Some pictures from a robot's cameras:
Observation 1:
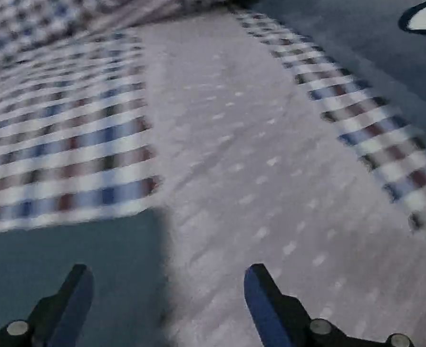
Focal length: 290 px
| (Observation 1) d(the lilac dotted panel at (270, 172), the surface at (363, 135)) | 153 mm. |
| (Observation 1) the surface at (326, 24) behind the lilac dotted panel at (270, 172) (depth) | 197 mm. |
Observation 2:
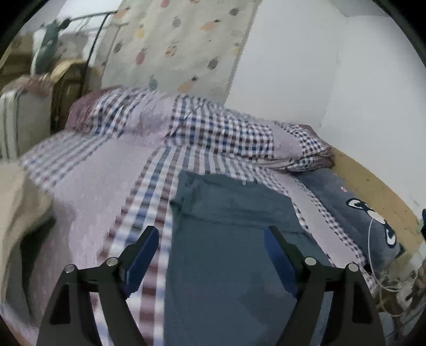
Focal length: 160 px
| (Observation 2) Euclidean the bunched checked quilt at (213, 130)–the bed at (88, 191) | 685 mm. |
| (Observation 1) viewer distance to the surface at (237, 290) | 221 mm. |
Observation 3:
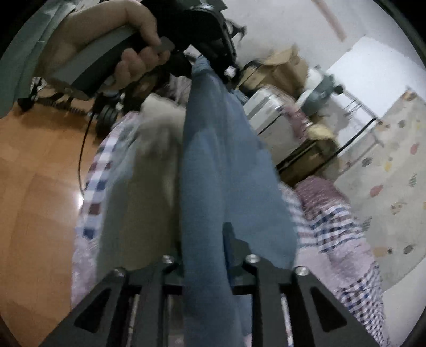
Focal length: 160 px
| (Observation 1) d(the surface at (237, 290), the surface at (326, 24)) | 531 mm. |
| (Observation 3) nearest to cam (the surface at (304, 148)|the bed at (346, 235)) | The bed at (346, 235). |
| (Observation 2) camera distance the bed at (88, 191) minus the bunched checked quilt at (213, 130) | -489 mm. |
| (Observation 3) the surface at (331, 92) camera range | 927 mm. |
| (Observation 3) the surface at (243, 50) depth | 1085 mm. |
